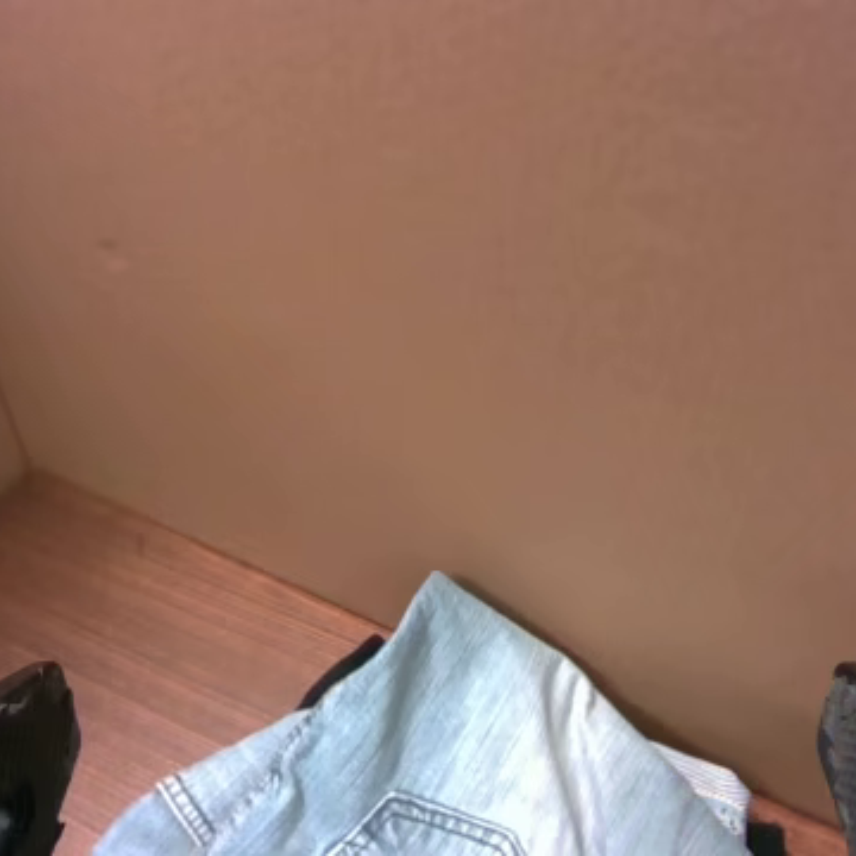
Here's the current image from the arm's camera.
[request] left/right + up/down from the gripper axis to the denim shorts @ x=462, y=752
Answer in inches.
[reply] right: 0.2 in; down: 9.7 in
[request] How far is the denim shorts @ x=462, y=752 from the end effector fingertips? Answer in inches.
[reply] 12.7 in
